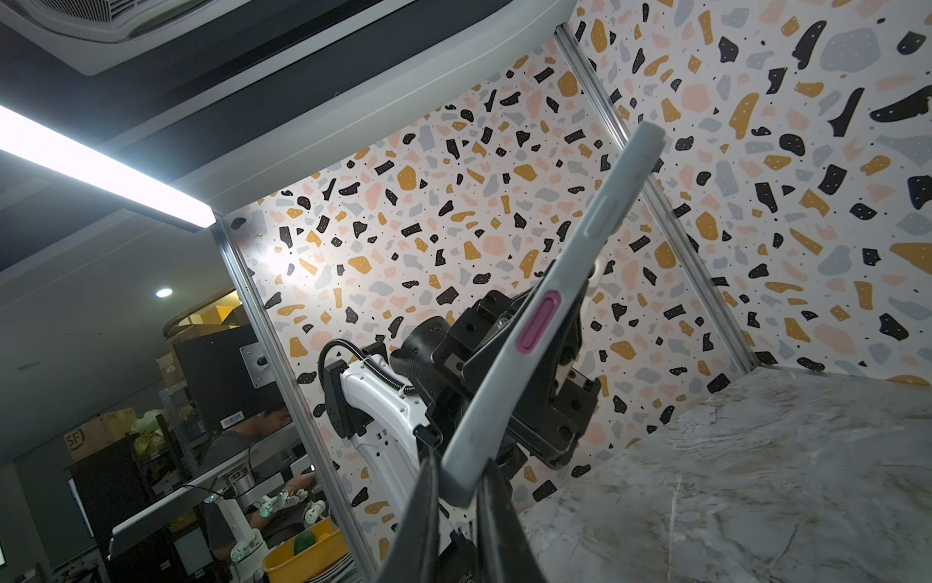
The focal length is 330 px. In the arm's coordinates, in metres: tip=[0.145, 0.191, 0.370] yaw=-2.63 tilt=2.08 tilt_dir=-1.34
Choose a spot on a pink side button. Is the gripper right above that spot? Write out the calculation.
Pink side button: pixel (539, 322)
Where the gripper would land: below the image
Gap right in the image ~ 0.040 m
Gap up in the image ~ -0.003 m
Image right, in the arm's axes = (cos(yaw), sin(yaw)) = (cos(-2.63), sin(-2.63)) = (-0.872, -0.490)
Image up, in the arm's axes = (-sin(yaw), cos(yaw)) = (0.490, -0.872)
Move = gap right * image right + gap up * image up = 0.040 * (-0.872, -0.490) + (-0.003) * (0.490, -0.872) = (-0.036, -0.017) m
New position = tip + move = (0.145, 0.191) + (-0.036, -0.017) = (0.109, 0.174) m
Length of the move = sqrt((-0.036)**2 + (-0.017)**2) = 0.040 m
Lined up (within 0.02 m)? 0.040 >= 0.02, so no
